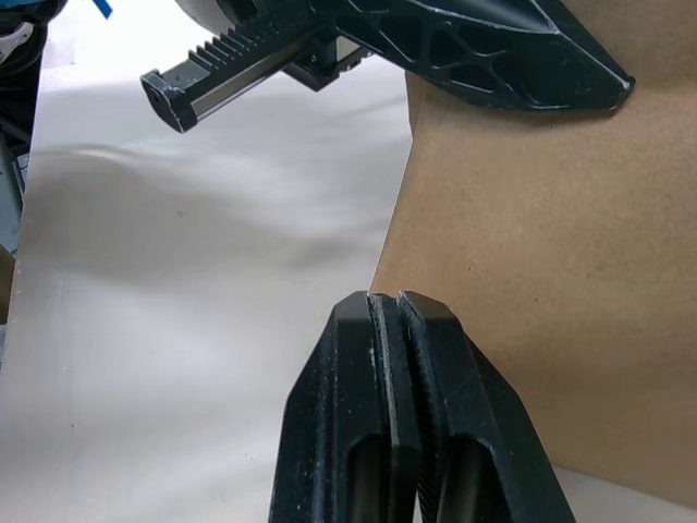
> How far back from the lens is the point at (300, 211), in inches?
It's 8.5 in away.
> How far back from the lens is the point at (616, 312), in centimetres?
I'd estimate 8.9 cm.
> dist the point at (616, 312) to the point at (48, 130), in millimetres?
Somewhere around 330 mm.
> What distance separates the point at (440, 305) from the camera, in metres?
Its depth is about 0.080 m.
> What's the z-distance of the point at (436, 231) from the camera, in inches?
It's about 4.5 in away.
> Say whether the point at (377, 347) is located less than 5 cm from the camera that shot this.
No
